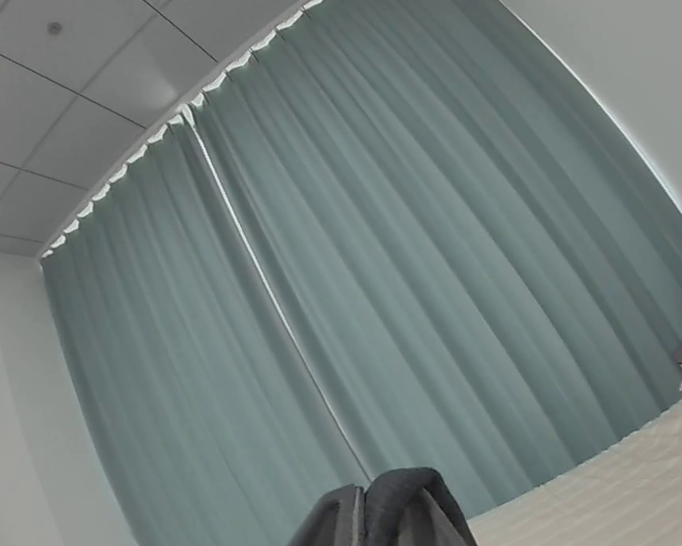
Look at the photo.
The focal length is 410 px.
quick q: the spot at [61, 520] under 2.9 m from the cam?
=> yes
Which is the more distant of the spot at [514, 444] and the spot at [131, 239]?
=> the spot at [131, 239]
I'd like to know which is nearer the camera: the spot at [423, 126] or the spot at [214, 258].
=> the spot at [423, 126]
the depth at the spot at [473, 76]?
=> 1.74 m
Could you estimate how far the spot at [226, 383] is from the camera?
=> 2.03 m
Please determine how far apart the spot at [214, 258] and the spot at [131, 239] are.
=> 0.69 m
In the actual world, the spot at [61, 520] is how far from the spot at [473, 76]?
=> 3.18 m
